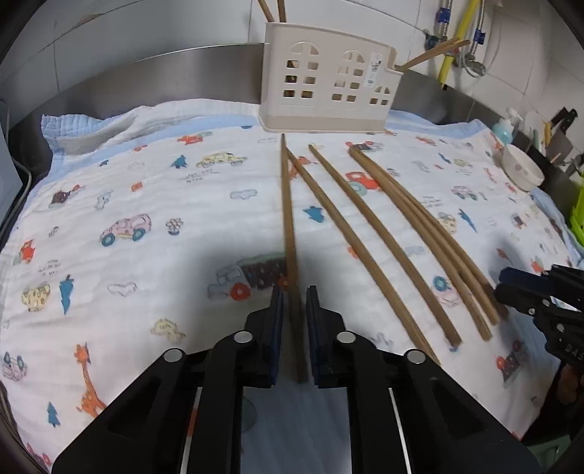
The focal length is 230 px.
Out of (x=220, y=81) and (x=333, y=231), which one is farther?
(x=220, y=81)

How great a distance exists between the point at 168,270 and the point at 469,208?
309 millimetres

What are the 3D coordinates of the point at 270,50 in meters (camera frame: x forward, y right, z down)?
(0.192, -0.025, -0.207)

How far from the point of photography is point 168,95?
249 mm

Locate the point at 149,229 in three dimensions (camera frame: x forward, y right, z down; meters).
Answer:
(0.150, -0.108, -0.006)

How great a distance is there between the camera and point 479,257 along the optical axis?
164mm

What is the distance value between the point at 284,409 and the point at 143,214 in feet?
0.559

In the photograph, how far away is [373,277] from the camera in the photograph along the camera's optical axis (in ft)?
0.469

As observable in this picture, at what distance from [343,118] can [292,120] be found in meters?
0.072

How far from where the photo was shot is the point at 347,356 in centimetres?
7.2

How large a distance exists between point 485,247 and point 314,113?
0.835 feet

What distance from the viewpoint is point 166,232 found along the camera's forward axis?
5.88 inches

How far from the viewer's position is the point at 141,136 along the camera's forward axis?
9.63 inches

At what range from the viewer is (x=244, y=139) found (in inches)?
9.71

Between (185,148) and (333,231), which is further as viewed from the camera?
(185,148)

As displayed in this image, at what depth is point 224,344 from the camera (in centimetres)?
7.5

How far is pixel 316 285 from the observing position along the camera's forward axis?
0.137 metres

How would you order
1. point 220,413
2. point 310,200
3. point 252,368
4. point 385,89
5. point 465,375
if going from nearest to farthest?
point 220,413 → point 252,368 → point 465,375 → point 310,200 → point 385,89

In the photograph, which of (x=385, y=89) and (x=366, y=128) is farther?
(x=366, y=128)

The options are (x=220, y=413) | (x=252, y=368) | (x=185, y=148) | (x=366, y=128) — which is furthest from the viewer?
(x=366, y=128)

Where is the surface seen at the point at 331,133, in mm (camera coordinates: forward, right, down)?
(282, 53, -138)

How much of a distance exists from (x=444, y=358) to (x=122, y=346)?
0.642ft
